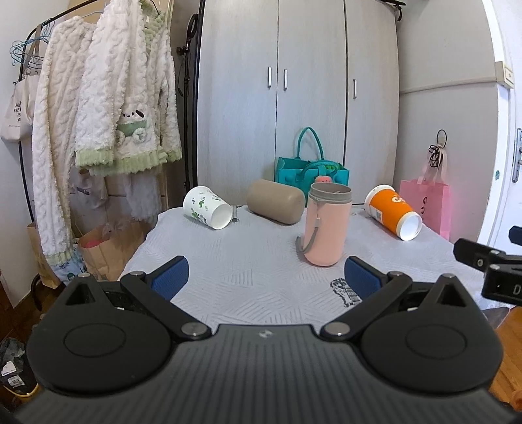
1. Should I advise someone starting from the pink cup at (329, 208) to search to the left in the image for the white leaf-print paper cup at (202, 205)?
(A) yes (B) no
A
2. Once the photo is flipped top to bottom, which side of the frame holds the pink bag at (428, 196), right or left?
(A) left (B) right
B
